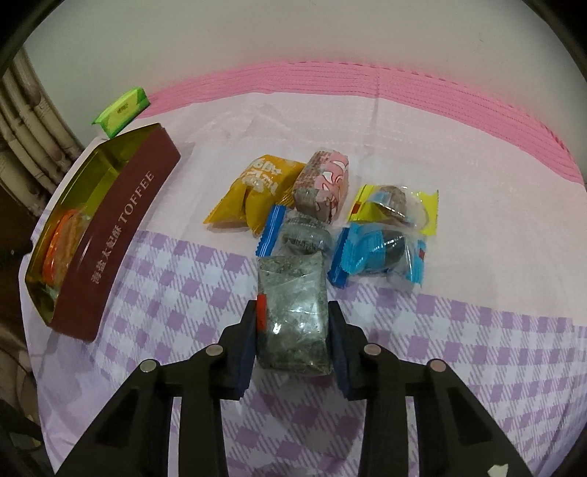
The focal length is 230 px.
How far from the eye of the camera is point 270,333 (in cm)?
9.8

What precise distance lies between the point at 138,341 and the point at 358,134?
0.26 metres

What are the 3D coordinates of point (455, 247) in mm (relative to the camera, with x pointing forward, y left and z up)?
(124, -110, 1)

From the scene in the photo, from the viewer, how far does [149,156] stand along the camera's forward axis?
0.586 feet

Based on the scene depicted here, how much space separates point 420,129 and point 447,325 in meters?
0.19

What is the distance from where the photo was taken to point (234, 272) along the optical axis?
0.14 metres

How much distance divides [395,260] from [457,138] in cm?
18.8

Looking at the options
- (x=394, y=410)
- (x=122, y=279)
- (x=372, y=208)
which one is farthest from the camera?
(x=122, y=279)

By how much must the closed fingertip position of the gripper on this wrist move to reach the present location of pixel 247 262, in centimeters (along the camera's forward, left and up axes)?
(1.7, 3.0, 2.7)

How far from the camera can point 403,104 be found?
20.9 cm

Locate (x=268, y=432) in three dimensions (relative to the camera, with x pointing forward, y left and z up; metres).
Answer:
(0.094, 0.013, -0.102)

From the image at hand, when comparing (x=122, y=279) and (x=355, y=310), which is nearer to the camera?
(x=355, y=310)

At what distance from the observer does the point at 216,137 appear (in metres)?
0.23

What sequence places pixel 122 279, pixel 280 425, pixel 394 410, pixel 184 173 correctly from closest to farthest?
pixel 394 410
pixel 280 425
pixel 122 279
pixel 184 173

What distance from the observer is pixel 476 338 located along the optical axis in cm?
9.5

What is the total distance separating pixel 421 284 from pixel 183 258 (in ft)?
0.54

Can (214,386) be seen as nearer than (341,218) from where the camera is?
Yes

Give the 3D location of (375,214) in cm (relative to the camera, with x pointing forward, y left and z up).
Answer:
(13.2, -5.2, 2.1)

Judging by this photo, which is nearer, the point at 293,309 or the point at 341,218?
the point at 293,309

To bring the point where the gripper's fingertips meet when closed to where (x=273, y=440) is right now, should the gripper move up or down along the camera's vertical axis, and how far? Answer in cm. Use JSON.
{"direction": "down", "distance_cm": 7.0}

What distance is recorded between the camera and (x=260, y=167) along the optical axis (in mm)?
140

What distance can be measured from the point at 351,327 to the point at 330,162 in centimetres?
9.9

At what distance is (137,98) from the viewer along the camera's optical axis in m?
0.34

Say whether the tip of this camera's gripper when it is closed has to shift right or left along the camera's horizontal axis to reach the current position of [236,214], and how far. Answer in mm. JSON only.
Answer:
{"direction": "left", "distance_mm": 38}

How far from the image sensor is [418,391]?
0.06 metres

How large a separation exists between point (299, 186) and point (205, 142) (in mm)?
163

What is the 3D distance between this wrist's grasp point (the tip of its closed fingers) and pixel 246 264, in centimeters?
4.3
